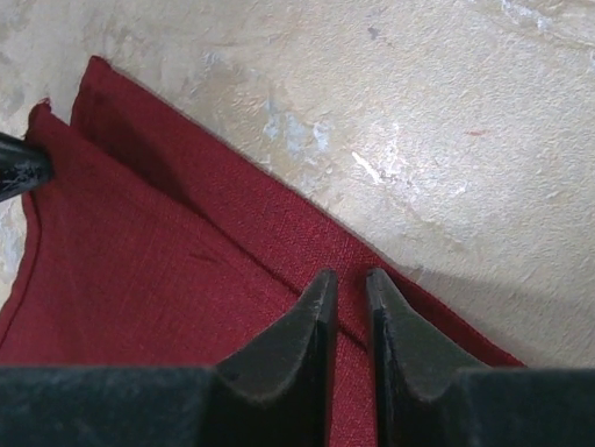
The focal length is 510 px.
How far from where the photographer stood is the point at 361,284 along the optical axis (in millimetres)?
154

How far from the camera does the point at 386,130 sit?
0.14 meters

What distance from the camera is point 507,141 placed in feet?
0.41

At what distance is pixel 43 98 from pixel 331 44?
15.9 centimetres

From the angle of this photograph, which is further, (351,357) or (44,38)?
(44,38)

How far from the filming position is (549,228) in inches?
4.74

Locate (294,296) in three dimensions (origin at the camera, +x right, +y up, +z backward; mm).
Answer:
(-1, -24, -170)

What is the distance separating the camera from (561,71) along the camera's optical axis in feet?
0.38

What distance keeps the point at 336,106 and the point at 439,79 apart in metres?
0.03

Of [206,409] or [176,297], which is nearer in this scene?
[206,409]

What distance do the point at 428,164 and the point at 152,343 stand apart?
0.14m

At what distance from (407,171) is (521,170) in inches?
1.26

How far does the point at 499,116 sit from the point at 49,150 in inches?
7.96

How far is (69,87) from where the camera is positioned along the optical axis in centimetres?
23.6

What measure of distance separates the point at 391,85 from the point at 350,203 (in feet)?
0.12

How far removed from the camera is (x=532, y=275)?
0.406 ft

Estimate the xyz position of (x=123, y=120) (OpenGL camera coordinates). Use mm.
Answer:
(-69, 41, -213)

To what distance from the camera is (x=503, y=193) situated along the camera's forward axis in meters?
0.13

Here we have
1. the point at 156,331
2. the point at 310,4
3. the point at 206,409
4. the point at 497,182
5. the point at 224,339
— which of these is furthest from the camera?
the point at 156,331

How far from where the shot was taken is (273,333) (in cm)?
9.6

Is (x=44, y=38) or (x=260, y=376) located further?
(x=44, y=38)

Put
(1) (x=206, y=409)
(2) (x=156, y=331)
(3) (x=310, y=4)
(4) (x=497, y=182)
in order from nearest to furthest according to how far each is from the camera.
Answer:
(1) (x=206, y=409)
(4) (x=497, y=182)
(3) (x=310, y=4)
(2) (x=156, y=331)

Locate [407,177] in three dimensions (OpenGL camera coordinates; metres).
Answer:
(0.032, 0.013, -0.143)
